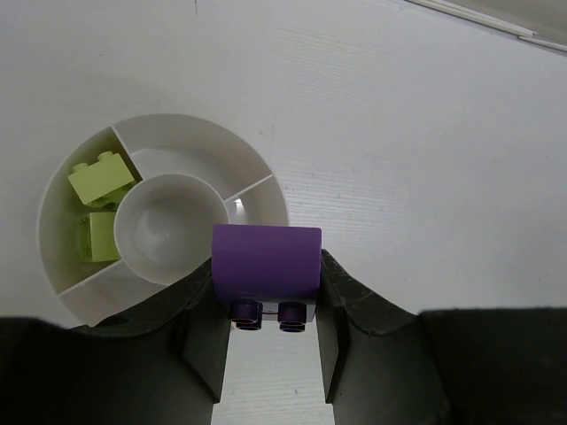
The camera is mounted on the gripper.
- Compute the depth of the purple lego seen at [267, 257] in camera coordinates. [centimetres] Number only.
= 10.1
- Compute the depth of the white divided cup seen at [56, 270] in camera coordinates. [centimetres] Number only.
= 19.9
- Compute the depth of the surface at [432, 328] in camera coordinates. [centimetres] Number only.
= 3.4
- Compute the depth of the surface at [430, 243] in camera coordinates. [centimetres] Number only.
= 38.5
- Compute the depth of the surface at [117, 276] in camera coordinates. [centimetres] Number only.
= 22.1
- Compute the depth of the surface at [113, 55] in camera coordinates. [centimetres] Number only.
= 30.1
